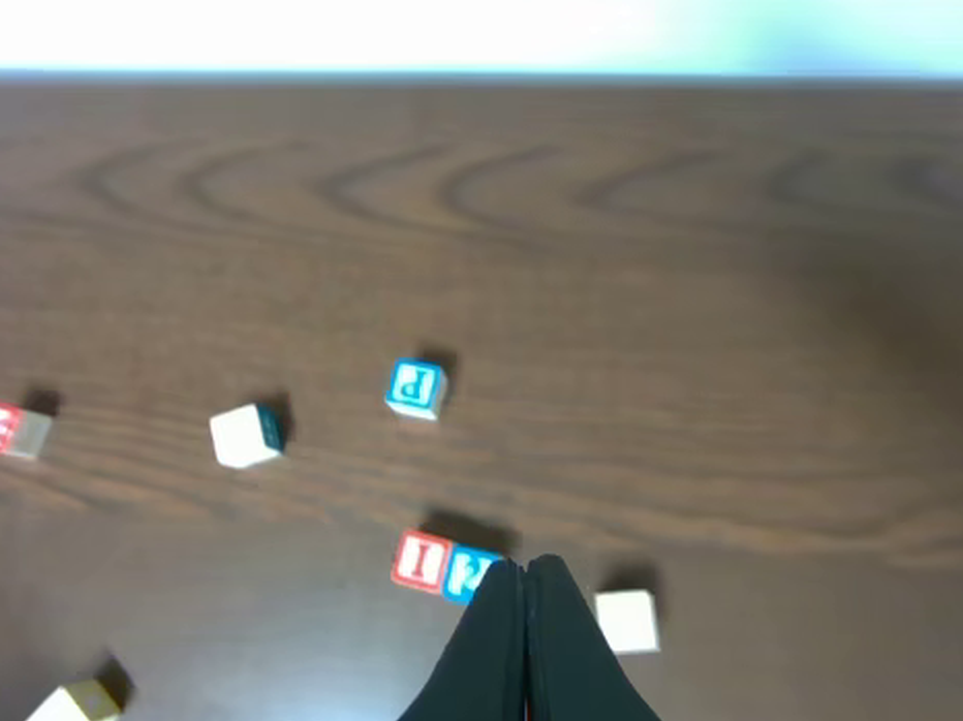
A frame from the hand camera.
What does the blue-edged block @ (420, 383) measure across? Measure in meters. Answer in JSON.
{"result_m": 0.035}
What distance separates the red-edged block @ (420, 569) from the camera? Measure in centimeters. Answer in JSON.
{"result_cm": 39.4}
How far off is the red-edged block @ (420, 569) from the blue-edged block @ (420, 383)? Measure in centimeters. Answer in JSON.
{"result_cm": 11.4}
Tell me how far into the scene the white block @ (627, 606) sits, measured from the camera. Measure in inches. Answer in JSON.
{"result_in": 15.0}
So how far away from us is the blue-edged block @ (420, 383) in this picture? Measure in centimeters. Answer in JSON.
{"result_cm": 42.8}
